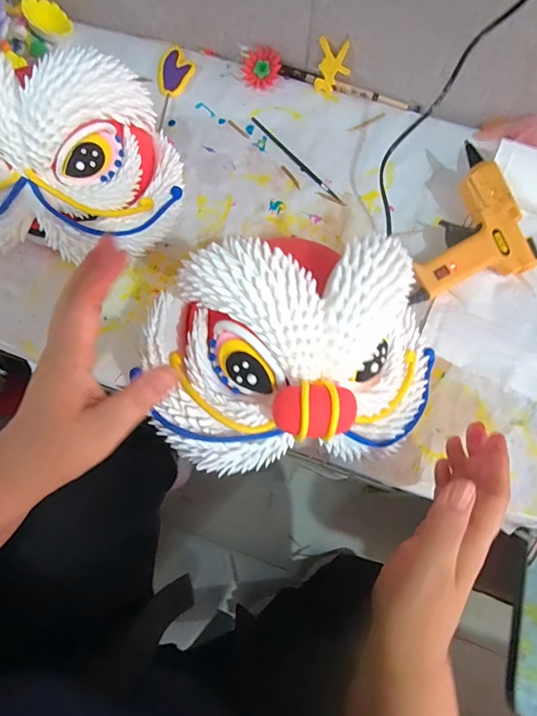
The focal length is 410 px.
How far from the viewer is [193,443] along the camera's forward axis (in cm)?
30.1

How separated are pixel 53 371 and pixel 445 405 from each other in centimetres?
32.4

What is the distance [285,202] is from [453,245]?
0.185 m

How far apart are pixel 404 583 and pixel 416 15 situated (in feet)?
1.793

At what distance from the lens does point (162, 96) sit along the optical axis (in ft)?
1.668

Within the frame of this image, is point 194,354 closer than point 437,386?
Yes

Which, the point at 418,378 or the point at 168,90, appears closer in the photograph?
the point at 418,378

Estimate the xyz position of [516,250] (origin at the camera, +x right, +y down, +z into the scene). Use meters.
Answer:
(0.244, -0.106, 0.404)

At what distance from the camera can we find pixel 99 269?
9.66 inches

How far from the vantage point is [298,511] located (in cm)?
86.4

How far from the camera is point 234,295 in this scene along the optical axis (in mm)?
253

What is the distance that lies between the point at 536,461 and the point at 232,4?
23.61 inches

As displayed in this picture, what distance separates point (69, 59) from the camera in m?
0.315

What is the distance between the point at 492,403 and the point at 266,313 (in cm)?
25.7

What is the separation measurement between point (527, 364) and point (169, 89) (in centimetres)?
51.7

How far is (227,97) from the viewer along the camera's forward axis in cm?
51.1

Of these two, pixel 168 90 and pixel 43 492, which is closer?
pixel 43 492

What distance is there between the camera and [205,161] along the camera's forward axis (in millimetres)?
476

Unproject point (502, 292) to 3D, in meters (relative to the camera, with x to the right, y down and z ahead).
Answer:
(0.238, -0.066, 0.418)

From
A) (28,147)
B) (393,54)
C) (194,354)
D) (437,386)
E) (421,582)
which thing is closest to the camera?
(421,582)

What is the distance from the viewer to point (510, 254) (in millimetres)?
406

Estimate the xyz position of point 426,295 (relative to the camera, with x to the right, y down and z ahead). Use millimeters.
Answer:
(156, -62, 406)

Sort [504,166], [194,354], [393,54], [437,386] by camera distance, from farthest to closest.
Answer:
[393,54] → [504,166] → [437,386] → [194,354]
